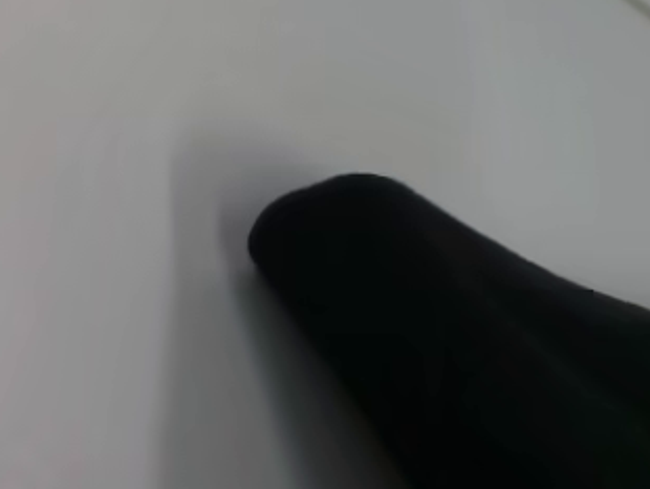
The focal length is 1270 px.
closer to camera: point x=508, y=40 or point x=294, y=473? point x=294, y=473
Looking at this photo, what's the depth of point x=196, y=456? 19.0 centimetres
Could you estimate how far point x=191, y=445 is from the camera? 19.1 centimetres
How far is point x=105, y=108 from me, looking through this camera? 20.7 centimetres
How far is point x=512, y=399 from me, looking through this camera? 21.3 centimetres
